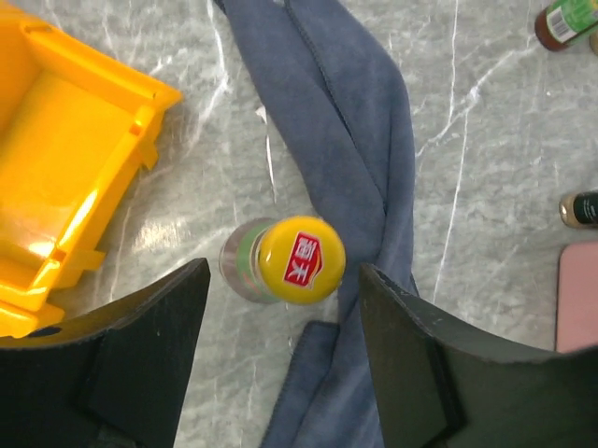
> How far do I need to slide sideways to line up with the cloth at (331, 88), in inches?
1.3 inches right
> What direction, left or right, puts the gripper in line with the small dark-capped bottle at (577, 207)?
right
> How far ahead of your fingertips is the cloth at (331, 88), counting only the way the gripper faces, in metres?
about 0.234 metres
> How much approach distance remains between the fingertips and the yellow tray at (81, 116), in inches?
about 6.7 inches
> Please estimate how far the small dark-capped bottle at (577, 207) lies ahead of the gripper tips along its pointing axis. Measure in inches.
about 7.2 inches
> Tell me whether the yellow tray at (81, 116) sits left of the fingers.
yep
